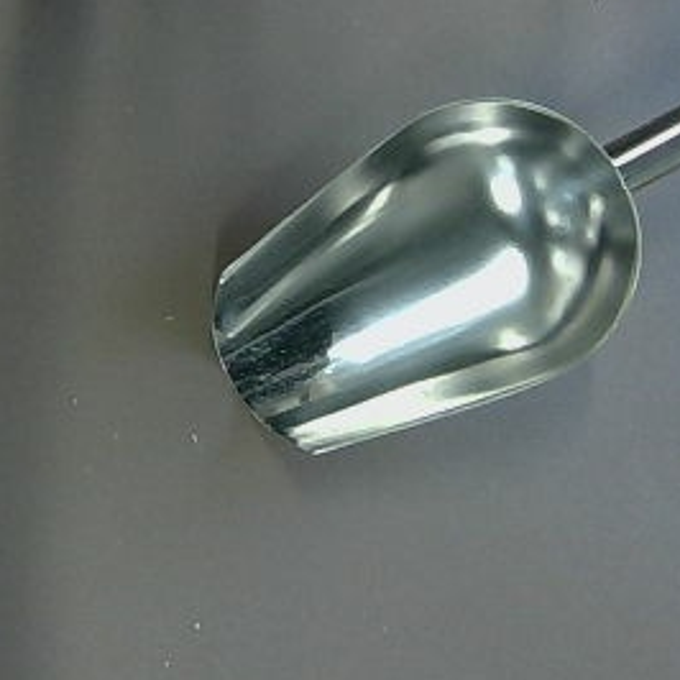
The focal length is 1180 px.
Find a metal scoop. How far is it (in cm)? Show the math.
Location: (461, 264)
Opposite edges: (493, 101), (608, 332)
Apparent size = sqrt((608 - 493)^2 + (332 - 101)^2) = 258 px
Actual size: about 8.7 cm
Distance from the camera = focal length * actual size / apparent size = 1180 * 8.7 / 258 = 39.8 cm
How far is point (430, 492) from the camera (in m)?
0.42
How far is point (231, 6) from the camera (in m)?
0.45
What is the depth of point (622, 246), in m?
0.40
